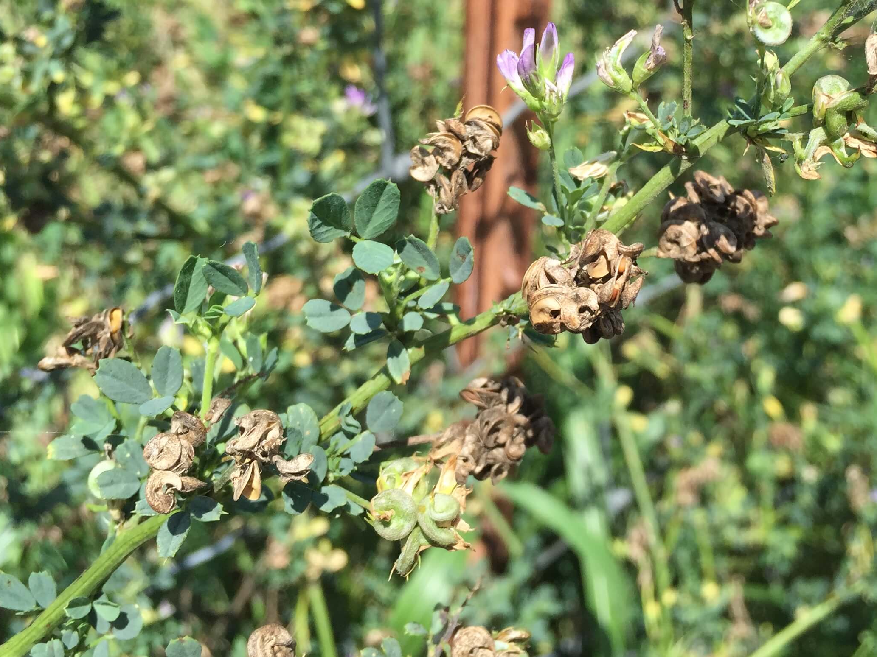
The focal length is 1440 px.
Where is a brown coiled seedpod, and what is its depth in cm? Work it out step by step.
Position in the image: (712, 226)
Edge pixels: (663, 256), (762, 195)
Size in the image = √((762 - 663)² + (256 - 195)²) = 116 px
Physical size ≈ 1.7 cm
Depth = focal length × physical size / size in the image = 1440 × 1.7 / 116 = 21.1 cm
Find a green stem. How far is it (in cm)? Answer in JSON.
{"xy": [414, 356], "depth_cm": 21.3}
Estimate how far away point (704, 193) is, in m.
0.219
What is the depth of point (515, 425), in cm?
22.9
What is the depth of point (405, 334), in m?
0.222
